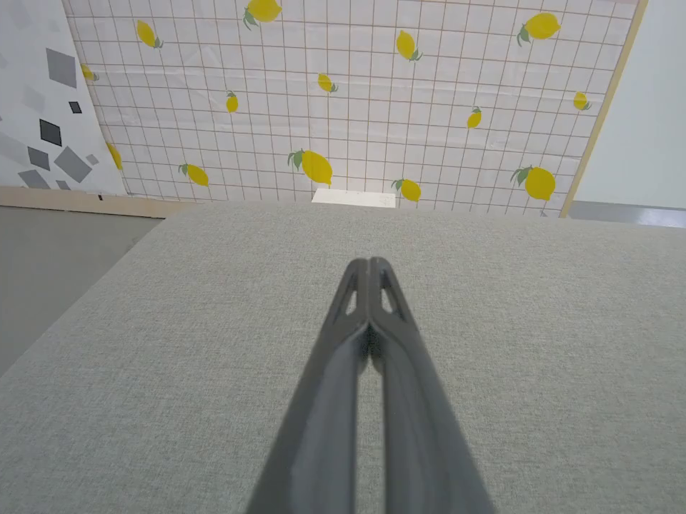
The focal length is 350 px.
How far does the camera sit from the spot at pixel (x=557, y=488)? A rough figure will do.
18 cm

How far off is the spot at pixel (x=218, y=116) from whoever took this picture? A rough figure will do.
89 cm

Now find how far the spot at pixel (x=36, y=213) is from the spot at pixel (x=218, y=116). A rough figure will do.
75 cm

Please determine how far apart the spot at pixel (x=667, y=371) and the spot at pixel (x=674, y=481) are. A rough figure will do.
8 cm

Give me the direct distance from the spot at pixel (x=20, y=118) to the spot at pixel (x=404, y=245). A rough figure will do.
118 cm

